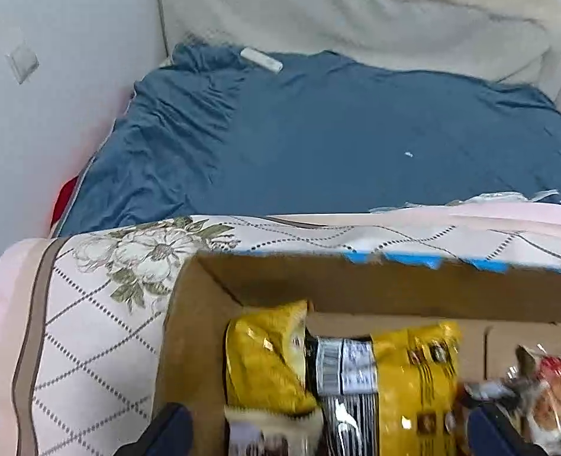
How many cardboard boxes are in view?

One

Report the depth value at the white checked quilt at pixel (90, 338). [cm] A rough figure will do.

Roughly 29 centimeters.

I want to know how far the open cardboard box at pixel (184, 350) is from the camera. [cm] A rough figure will do.

Roughly 19 centimeters.

Would you say the small yellow packet at pixel (267, 368) is behind the blue bedsheet at pixel (326, 148), depth-wise, from the camera's view? Reply YES or NO.

NO.

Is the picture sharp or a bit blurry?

A bit blurry

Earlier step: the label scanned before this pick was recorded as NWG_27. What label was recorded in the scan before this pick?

The recorded label was NWG_27.

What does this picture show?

An open cardboard box holding several shiny packets sits in front of a bed area with a white floral quilted cover and a blue cloth, with dark gripper tips at the bottom edge.

Estimate the distance between the camera and the cranberry oat cookie packet at pixel (560, 403). [cm] A rough figure will do.

Roughly 19 centimeters.

